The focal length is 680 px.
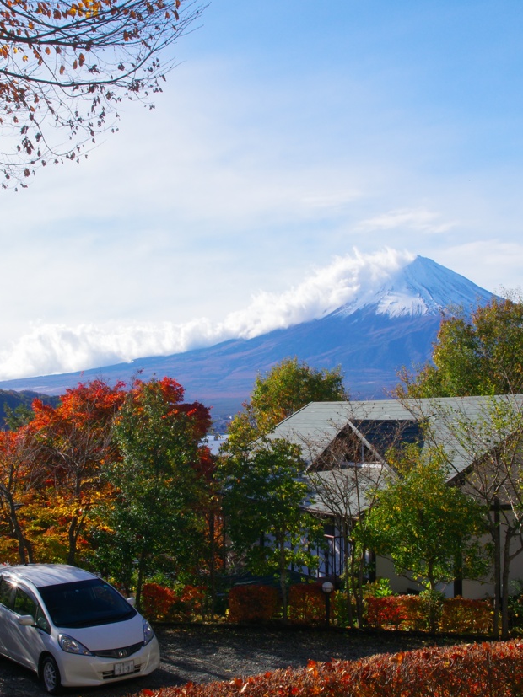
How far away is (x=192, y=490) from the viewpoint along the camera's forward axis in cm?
1320

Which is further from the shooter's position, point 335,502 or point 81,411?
point 81,411

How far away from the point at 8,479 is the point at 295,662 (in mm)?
6989

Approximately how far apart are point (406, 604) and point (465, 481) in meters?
2.87

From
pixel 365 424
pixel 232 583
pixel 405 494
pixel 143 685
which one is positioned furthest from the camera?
pixel 365 424

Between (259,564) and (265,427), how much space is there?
4.72m

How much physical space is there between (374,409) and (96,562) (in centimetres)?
1051

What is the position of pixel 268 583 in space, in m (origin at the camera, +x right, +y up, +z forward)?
(0.18, -5.89, 17.04)

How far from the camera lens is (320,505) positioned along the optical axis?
1752 cm

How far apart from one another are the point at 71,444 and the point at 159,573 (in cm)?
334

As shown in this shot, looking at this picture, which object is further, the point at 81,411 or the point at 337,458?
the point at 81,411

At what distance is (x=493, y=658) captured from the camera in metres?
5.50

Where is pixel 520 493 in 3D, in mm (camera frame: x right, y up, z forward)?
(4743, -2667, 12608)

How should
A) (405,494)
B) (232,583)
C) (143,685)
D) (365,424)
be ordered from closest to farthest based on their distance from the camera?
1. (143,685)
2. (405,494)
3. (232,583)
4. (365,424)

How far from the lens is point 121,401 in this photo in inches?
756

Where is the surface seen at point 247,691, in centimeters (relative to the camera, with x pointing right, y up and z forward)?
(-10, -240, 476)

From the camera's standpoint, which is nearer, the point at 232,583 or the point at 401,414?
the point at 232,583

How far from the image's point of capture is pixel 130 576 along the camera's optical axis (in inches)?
519

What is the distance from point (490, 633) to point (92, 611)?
762 centimetres

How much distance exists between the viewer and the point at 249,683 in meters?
4.92

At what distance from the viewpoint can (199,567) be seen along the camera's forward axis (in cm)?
1486

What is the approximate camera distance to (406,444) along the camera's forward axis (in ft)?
46.1

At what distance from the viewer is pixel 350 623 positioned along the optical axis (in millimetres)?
12836
